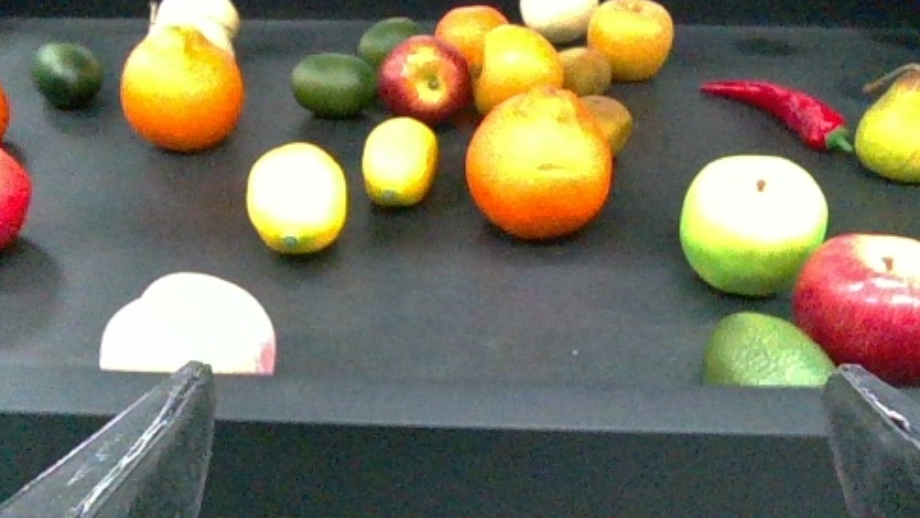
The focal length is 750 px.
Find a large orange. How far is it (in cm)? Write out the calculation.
Pixel: (541, 160)
Opposite edges: (466, 163), (613, 163)
Apparent span = 613 - 466 = 147 px
Real span: about 9.7 cm
Distance from the camera = focal length * real span / apparent span = 750 * 9.7 / 147 = 49.5 cm
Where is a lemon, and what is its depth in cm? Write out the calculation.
Pixel: (297, 194)
Opposite edges: (245, 198), (348, 198)
Apparent span = 348 - 245 = 103 px
Real span: about 6.7 cm
Distance from the camera = focal length * real span / apparent span = 750 * 6.7 / 103 = 48.8 cm
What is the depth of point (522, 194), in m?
0.484
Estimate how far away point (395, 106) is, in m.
0.658
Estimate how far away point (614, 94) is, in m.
0.729
